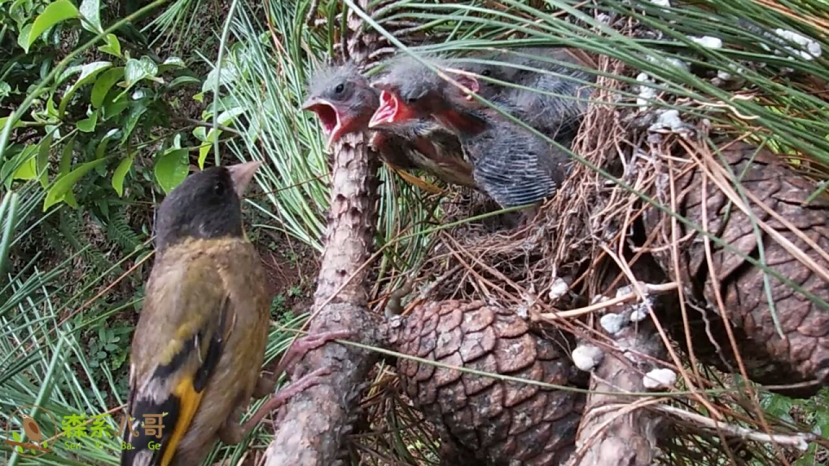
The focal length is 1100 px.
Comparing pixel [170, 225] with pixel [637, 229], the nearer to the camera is pixel [637, 229].
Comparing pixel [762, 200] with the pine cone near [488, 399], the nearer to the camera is pixel [762, 200].
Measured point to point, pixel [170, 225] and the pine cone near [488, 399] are 0.151 m apart.
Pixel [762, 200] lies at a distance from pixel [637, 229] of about 0.037 m.
